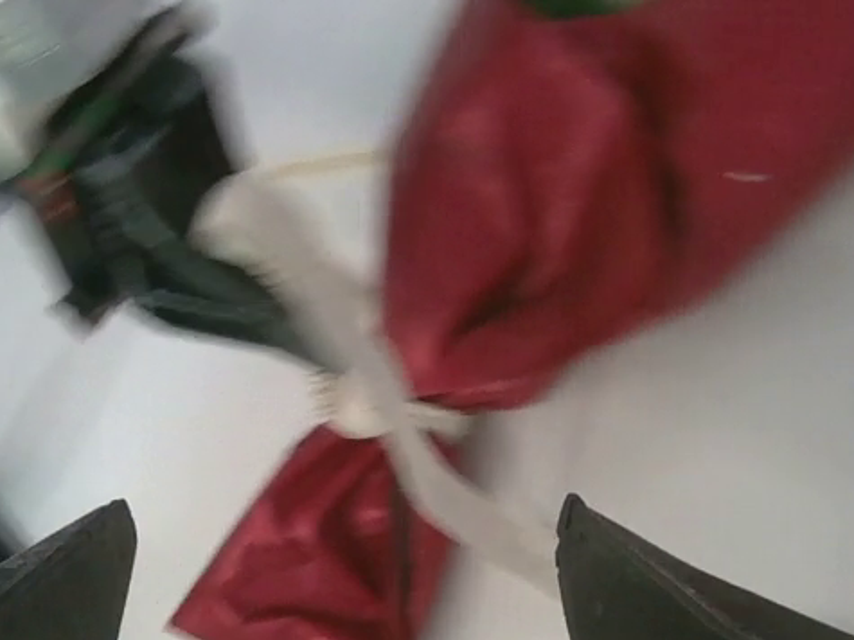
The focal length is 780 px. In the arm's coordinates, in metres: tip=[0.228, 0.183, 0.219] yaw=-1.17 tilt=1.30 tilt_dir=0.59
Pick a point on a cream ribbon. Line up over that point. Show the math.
Cream ribbon: pixel (257, 232)
Spot straight below the gripper: (639, 618)
Gap right in the image ~ -0.065 m
Gap up in the image ~ 0.114 m
Image right, in the arm's axes = (cos(yaw), sin(yaw)) = (cos(-1.17), sin(-1.17)) = (0.390, -0.921)
Image up, in the arm's axes = (-sin(yaw), cos(yaw)) = (0.921, 0.390)
Move = gap right * image right + gap up * image up = -0.065 * (0.390, -0.921) + 0.114 * (0.921, 0.390) = (0.080, 0.104) m
Goal = tip + move = (0.228, 0.183) + (0.080, 0.104) = (0.308, 0.287) m
Distance to move = sqrt(0.080**2 + 0.104**2) = 0.131 m
Lined up already (within 0.02 m)? 0.131 >= 0.02, so no
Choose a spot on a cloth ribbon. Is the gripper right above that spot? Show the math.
Cloth ribbon: pixel (622, 142)
Spot straight below the gripper: (639, 618)
Gap right in the image ~ 0.034 m, after correcting for the viewing angle (in raw pixels, the point is left of the landing spot)
Gap up in the image ~ 0.171 m
Image right, in the arm's axes = (cos(yaw), sin(yaw)) = (cos(-1.17), sin(-1.17)) = (0.390, -0.921)
Image up, in the arm's axes = (-sin(yaw), cos(yaw)) = (0.921, 0.390)
Move = gap right * image right + gap up * image up = 0.034 * (0.390, -0.921) + 0.171 * (0.921, 0.390) = (0.171, 0.035) m
Goal = tip + move = (0.228, 0.183) + (0.171, 0.035) = (0.399, 0.218) m
Distance to move = sqrt(0.171**2 + 0.035**2) = 0.175 m
Lined up (within 0.02 m)? 0.175 >= 0.02, so no
